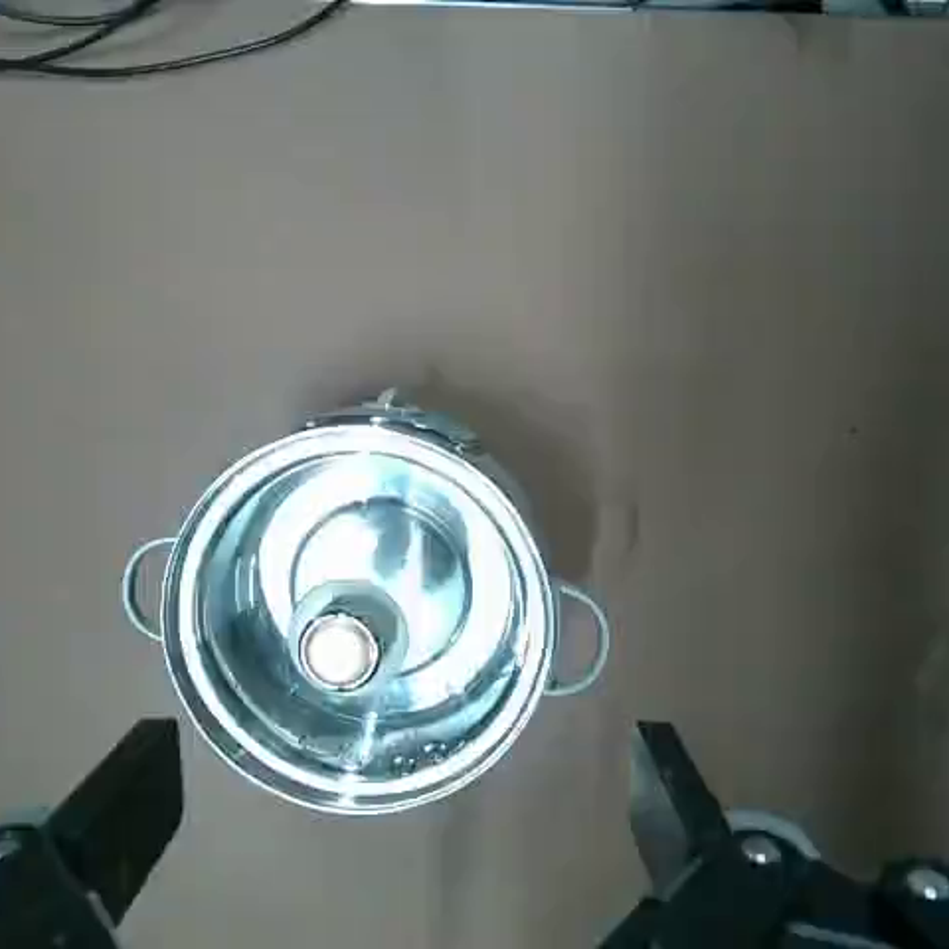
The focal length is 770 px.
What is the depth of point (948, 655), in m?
0.586
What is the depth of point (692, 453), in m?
0.585
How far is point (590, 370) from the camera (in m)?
0.585
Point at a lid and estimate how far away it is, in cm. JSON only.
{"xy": [358, 607], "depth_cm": 42.5}
